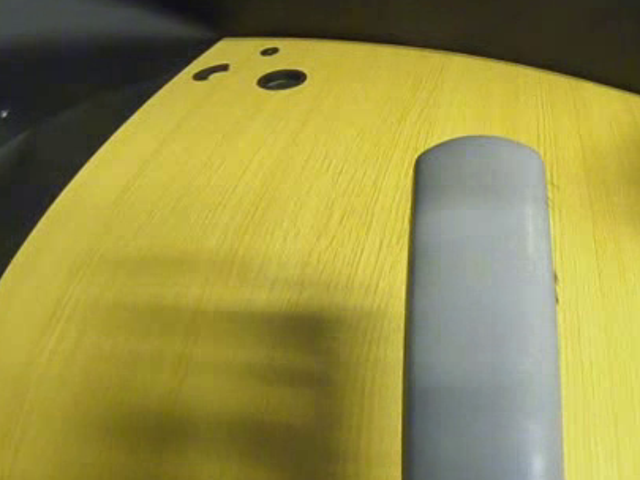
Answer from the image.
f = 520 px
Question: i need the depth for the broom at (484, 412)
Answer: Its depth is about 98 millimetres.

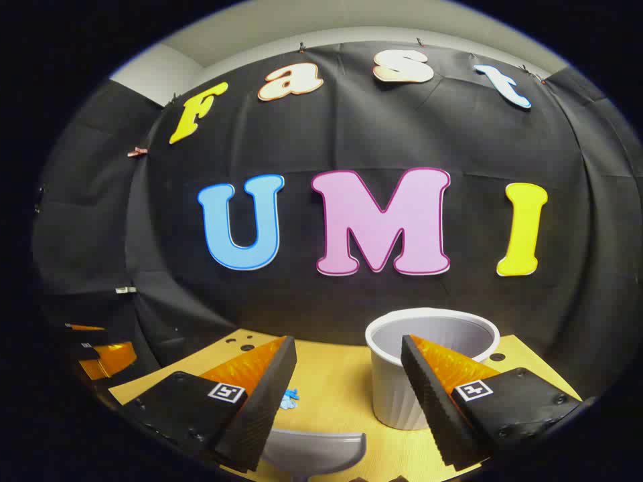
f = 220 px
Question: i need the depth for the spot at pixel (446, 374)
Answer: Its depth is about 73 millimetres.

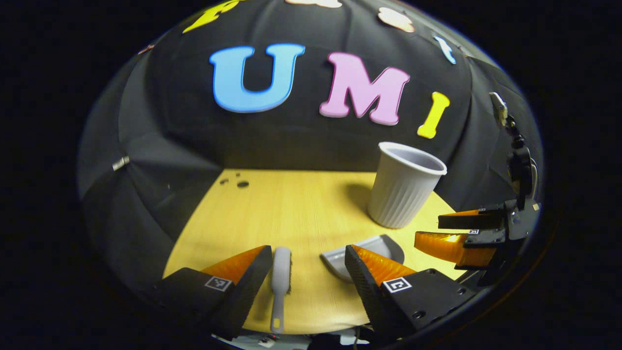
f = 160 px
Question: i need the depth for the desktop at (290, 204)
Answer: Its depth is about 543 millimetres.

